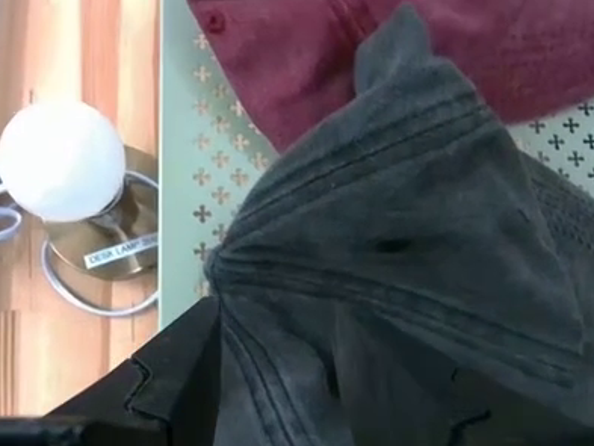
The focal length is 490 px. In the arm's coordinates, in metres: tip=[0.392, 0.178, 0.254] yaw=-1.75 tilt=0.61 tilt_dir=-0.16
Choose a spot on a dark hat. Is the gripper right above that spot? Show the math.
Dark hat: at (411, 232)
Where the gripper would land: (274, 339)
Offset right in the image: about 0.040 m
Offset up in the image: about 0.031 m
Image right, in the arm's axes = (cos(yaw), sin(yaw)) = (cos(-1.75), sin(-1.75)) = (-0.178, -0.984)
Image up, in the arm's axes = (-sin(yaw), cos(yaw)) = (0.984, -0.178)
Move = offset right * image right + offset up * image up = 0.040 * (-0.178, -0.984) + 0.031 * (0.984, -0.178) = (0.023, -0.045) m
New position = tip + move = (0.392, 0.178) + (0.023, -0.045) = (0.415, 0.133) m
Length of the move = sqrt(0.023^2 + (-0.045)^2) = 0.051 m
Lined up (within 0.02 m)? 0.051 >= 0.02, so no
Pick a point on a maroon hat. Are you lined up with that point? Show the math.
Maroon hat: at (546, 30)
Where the gripper would land: (274, 339)
Offset right in the image: about 0.119 m
Offset up in the image: about 0.128 m
Image right, in the arm's axes = (cos(yaw), sin(yaw)) = (cos(-1.75), sin(-1.75)) = (-0.178, -0.984)
Image up, in the arm's axes = (-sin(yaw), cos(yaw)) = (0.984, -0.178)
Move = offset right * image right + offset up * image up = 0.119 * (-0.178, -0.984) + 0.128 * (0.984, -0.178) = (0.105, -0.140) m
New position = tip + move = (0.392, 0.178) + (0.105, -0.140) = (0.497, 0.038) m
Length of the move = sqrt(0.105^2 + (-0.140)^2) = 0.175 m
Lined up (within 0.02 m)? 0.175 >= 0.02, so no
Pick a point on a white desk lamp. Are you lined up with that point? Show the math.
White desk lamp: at (73, 177)
Where the gripper would land: (274, 339)
Offset right in the image: about -0.086 m
Offset up in the image: about 0.079 m
Image right, in the arm's axes = (cos(yaw), sin(yaw)) = (cos(-1.75), sin(-1.75)) = (-0.178, -0.984)
Image up, in the arm's axes = (-sin(yaw), cos(yaw)) = (0.984, -0.178)
Move = offset right * image right + offset up * image up = -0.086 * (-0.178, -0.984) + 0.079 * (0.984, -0.178) = (0.093, 0.071) m
New position = tip + move = (0.392, 0.178) + (0.093, 0.071) = (0.485, 0.249) m
Length of the move = sqrt(0.093^2 + 0.071^2) = 0.117 m
Lined up (within 0.02 m)? 0.117 >= 0.02, so no
